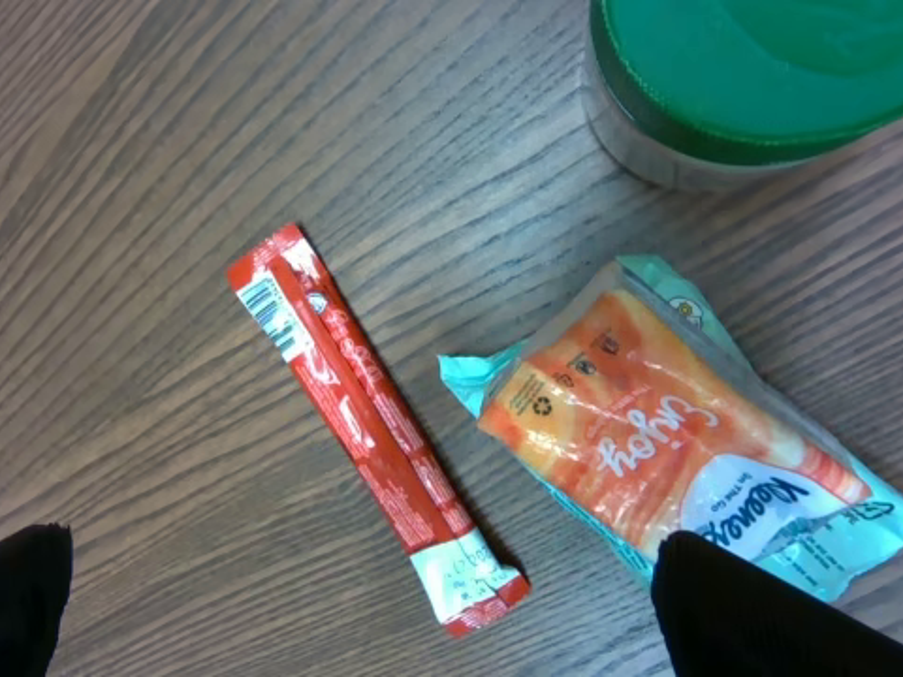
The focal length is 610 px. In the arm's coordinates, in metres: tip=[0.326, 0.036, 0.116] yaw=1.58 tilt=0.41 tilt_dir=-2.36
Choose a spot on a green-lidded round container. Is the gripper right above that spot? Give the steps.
Green-lidded round container: pixel (774, 76)
Where the gripper would land: (462, 401)
Error right in the picture ≈ 0.061 m
Error up in the picture ≈ 0.077 m
Picture right, in the arm's axes = (cos(yaw), sin(yaw)) = (cos(1.58), sin(1.58)) = (-0.009, 1.000)
Picture up, in the arm's axes = (-sin(yaw), cos(yaw)) = (-1.000, -0.009)
Move = error right * picture right + error up * picture up = 0.061 * (-0.009, 1.000) + 0.077 * (-1.000, -0.009) = (-0.078, 0.060) m
Goal = tip + move = (0.326, 0.036) + (-0.078, 0.060) = (0.248, 0.096) m
Distance to move = sqrt((-0.078)^2 + 0.060^2) = 0.098 m
Lined up (within 0.02 m)? 0.098 >= 0.02, so no
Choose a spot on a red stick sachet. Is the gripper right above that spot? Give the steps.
Red stick sachet: pixel (362, 424)
Where the gripper would land: (462, 401)
Error right in the picture ≈ -0.036 m
Error up in the picture ≈ -0.014 m
Picture right, in the arm's axes = (cos(yaw), sin(yaw)) = (cos(1.58), sin(1.58)) = (-0.009, 1.000)
Picture up, in the arm's axes = (-sin(yaw), cos(yaw)) = (-1.000, -0.009)
Move = error right * picture right + error up * picture up = -0.036 * (-0.009, 1.000) + (-0.014) * (-1.000, -0.009) = (0.014, -0.036) m
Goal = tip + move = (0.326, 0.036) + (0.014, -0.036) = (0.340, 0.000) m
Distance to move = sqrt(0.014^2 + (-0.036)^2) = 0.039 m
Lined up (within 0.02 m)? 0.039 >= 0.02, so no
